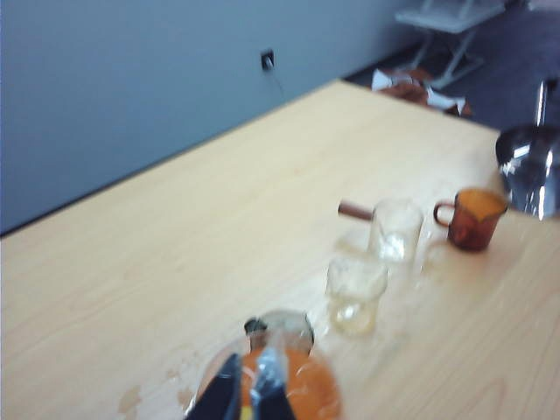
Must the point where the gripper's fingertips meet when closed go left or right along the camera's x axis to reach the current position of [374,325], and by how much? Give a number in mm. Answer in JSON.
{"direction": "right", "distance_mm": 103}

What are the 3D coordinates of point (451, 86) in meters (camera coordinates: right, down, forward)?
(1.138, -0.869, 2.778)

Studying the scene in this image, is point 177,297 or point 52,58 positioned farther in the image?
point 52,58

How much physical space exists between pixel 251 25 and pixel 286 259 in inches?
72.78

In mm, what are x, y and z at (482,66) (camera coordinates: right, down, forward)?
(1475, -1090, 3020)

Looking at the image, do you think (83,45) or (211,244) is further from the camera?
(83,45)

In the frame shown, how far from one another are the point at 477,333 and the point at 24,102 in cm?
162.7

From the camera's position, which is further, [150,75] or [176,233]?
[150,75]

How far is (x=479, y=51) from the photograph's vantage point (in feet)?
10.74

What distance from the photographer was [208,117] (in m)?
2.09

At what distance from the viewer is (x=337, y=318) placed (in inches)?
17.27

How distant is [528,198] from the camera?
22.27 inches

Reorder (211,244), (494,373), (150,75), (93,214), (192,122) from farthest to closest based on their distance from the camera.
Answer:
(192,122) → (150,75) → (93,214) → (211,244) → (494,373)

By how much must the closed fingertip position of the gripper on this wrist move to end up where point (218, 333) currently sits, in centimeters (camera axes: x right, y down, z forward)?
(-6.5, 9.4, 33.3)

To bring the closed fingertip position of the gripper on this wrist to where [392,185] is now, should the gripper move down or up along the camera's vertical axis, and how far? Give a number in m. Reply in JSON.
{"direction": "up", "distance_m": 0.079}

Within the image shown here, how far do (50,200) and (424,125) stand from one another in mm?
1552

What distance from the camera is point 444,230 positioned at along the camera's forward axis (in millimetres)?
538

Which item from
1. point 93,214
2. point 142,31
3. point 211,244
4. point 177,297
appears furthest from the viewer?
point 142,31

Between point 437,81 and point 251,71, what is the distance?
1.42m

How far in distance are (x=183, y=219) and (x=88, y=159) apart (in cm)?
135.1

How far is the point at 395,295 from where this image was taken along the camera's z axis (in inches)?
18.06

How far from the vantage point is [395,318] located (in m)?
0.43

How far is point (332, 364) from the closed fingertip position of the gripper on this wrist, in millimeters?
328

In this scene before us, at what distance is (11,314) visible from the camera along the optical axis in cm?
45.5

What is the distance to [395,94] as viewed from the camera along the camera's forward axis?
8.727ft

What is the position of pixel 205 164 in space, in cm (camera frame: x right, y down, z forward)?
(-14.2, -8.0, 68.5)

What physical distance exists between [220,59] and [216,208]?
5.258ft
